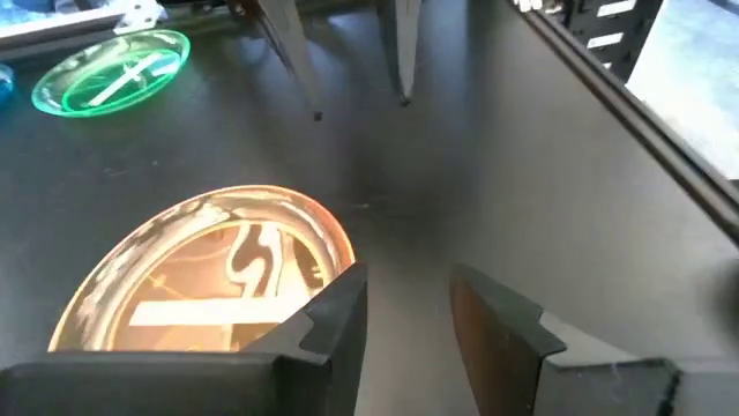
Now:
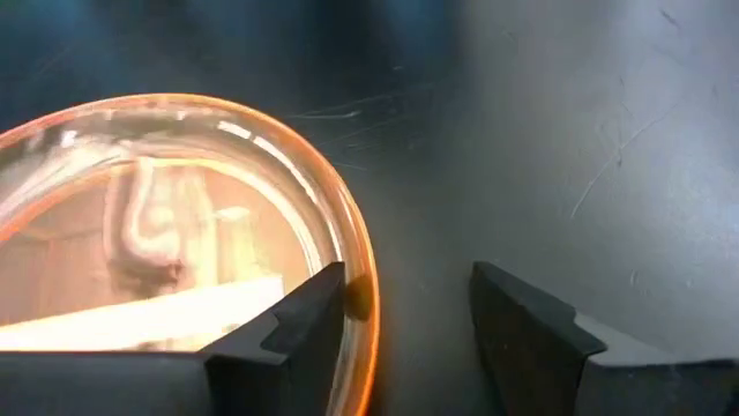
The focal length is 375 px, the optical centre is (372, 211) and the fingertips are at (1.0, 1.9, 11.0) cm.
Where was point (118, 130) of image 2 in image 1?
[225, 204]
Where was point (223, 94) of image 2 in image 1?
[284, 185]
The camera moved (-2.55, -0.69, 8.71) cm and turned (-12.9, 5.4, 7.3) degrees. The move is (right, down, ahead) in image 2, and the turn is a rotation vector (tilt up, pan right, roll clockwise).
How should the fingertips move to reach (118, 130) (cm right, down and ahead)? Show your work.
In image 1: (225, 204)
Lens distortion: small
Corrected for the turn = (225, 204) rotated by (12.9, -5.4, -7.3) degrees = (173, 138)
Shift in x = 173 - 118 = 55 px
Pixels from centre = 173 - 372 = -199 px
Depth = (focal length * move right - pixels from centre * move ahead) / shift = (375 * (-2.55) - (-199) * 8.71) / 55 = (-956.25 - (-1733.29)) / 55 = 777.04 / 55 = 14.1 cm
Right of the camera: about -9.7 cm
Down from the camera: about -3.1 cm
Offset = (right, down, depth) - fingertips = (-9.7, -3.1, 14.1) - (1.0, 1.9, 11.0) = (-10.7, -5.0, 3.1) cm
Would the fingertips close on that exact spot? no
